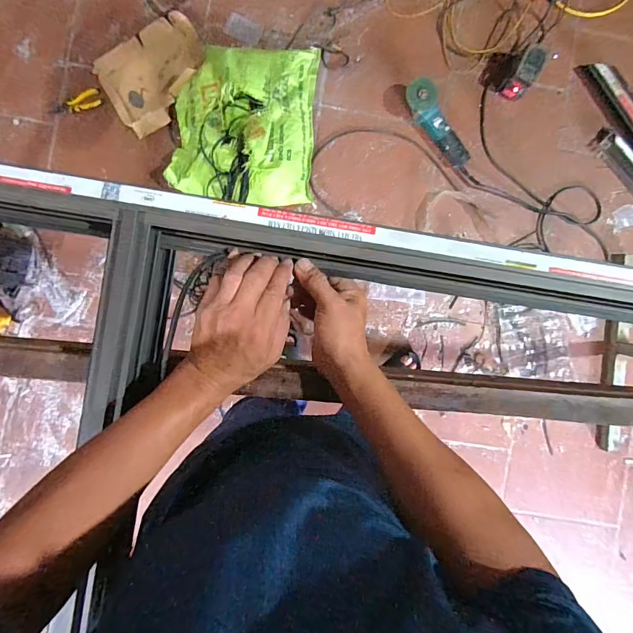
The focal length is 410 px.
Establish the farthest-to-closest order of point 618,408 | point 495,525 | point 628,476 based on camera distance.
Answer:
point 628,476 > point 618,408 > point 495,525

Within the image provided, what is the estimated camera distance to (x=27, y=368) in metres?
0.45

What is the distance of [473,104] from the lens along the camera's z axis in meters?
1.25

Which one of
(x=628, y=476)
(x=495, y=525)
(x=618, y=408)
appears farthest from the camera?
(x=628, y=476)

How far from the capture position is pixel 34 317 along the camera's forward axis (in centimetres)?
128.5

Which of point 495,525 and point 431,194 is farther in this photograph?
point 431,194

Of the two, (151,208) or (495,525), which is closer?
(495,525)

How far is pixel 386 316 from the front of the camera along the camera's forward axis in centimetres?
130.2

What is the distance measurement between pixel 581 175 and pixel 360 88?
2.506 feet

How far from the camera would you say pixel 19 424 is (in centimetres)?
129.1

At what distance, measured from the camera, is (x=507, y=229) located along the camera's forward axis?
1.29 metres

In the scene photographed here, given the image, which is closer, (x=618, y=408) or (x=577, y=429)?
(x=618, y=408)

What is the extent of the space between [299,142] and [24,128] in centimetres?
86.7

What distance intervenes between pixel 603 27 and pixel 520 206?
2.188ft

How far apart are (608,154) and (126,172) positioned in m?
1.53

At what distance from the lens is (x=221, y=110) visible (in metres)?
1.19

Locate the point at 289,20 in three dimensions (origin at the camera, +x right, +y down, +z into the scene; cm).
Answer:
(-8.4, -94.5, 123.4)

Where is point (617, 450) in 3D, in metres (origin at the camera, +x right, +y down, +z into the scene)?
(0.983, 0.431, 1.344)

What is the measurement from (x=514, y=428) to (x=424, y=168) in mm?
894

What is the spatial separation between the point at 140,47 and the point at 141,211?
116.1cm

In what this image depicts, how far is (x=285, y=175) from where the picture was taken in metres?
1.20

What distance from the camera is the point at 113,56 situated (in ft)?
4.02

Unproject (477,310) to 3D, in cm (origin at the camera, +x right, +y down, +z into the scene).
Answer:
(52.3, -2.5, 131.1)
